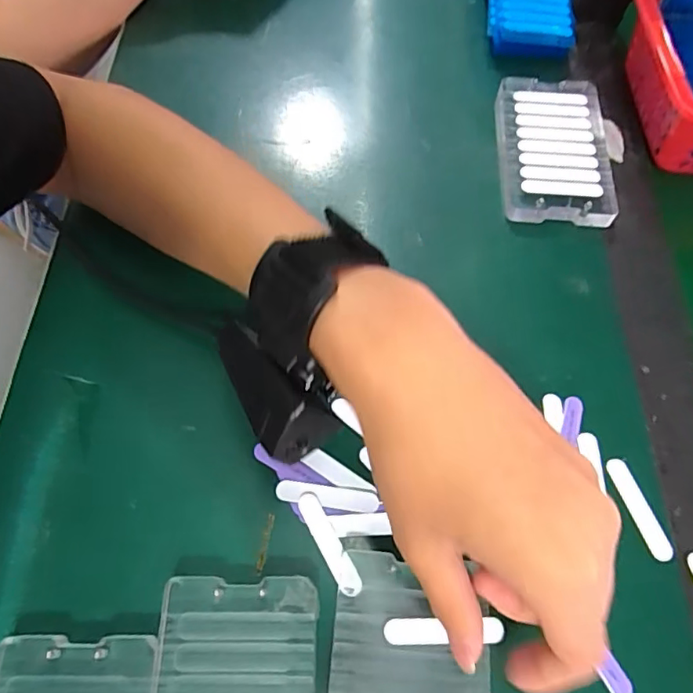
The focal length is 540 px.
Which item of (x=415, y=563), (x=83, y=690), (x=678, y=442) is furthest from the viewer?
(x=678, y=442)

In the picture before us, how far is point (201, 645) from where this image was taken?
0.762 feet

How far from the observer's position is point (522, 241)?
345 mm

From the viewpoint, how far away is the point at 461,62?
0.41 meters

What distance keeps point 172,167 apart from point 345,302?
0.13 metres

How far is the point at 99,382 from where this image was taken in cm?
29.4

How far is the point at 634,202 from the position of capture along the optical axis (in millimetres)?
355

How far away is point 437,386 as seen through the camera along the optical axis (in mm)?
184

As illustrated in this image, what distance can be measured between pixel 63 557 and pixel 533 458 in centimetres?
22.3

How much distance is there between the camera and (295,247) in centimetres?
20.7

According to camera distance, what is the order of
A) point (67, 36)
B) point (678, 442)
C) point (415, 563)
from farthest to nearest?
point (67, 36) → point (678, 442) → point (415, 563)

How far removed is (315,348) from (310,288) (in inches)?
0.92

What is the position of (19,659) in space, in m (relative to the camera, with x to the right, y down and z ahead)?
(-0.142, 0.136, 0.233)

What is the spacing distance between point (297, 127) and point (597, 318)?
0.29 meters

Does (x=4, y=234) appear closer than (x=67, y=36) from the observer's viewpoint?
No

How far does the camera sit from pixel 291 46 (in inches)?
16.56

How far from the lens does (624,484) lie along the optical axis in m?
0.28

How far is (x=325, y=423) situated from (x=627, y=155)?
30.2 cm

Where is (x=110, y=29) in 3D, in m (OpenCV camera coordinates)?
(-0.186, -0.250, 0.423)

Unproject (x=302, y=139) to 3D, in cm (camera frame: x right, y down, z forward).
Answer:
(-3.8, -18.0, 46.5)

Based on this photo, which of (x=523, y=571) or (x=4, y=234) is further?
(x=4, y=234)

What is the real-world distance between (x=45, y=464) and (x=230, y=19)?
0.35 m

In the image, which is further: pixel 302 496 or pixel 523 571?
pixel 302 496
